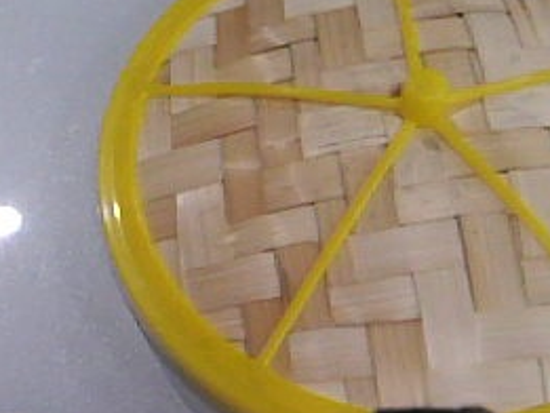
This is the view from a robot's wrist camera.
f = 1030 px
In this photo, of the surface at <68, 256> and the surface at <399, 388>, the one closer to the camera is the surface at <399, 388>.
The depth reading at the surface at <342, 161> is 34 cm.
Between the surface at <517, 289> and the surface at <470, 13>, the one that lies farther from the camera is the surface at <470, 13>.
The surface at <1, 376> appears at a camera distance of 34 cm.
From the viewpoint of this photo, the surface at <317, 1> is 38 cm away.
